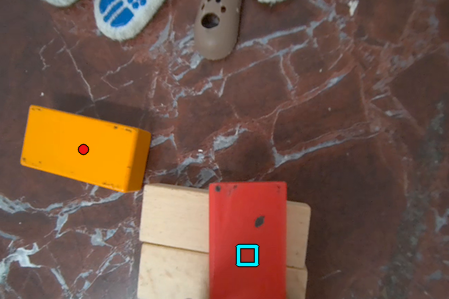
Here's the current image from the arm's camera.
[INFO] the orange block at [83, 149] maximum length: 6.0cm
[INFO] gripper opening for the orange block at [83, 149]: 2.9cm
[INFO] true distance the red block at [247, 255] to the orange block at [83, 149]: 9.1cm
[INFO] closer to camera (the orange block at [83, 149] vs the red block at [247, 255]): the red block
